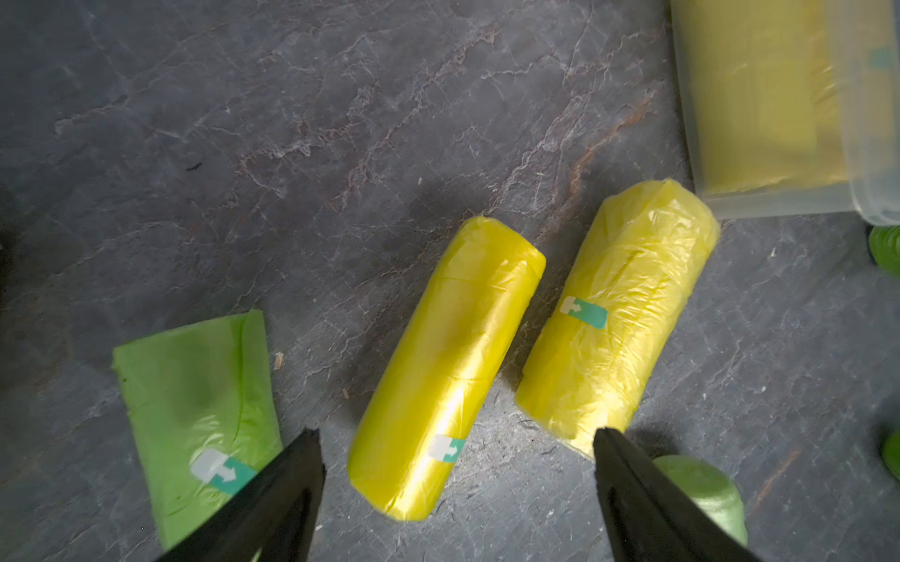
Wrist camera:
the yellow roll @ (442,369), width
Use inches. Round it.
Around 2 in.
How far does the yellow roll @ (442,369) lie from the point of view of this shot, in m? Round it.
Around 0.14 m.
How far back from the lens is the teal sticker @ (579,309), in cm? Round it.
Around 17 cm.
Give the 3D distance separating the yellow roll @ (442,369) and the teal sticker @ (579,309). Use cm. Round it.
Around 8 cm.
